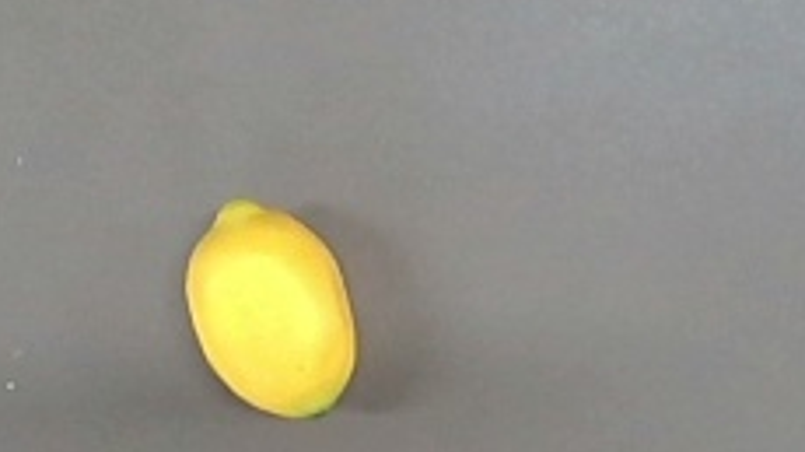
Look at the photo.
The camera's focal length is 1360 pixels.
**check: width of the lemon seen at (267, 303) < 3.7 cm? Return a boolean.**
false

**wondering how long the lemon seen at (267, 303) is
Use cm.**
about 8.8 cm

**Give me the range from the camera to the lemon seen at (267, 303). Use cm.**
about 53.1 cm

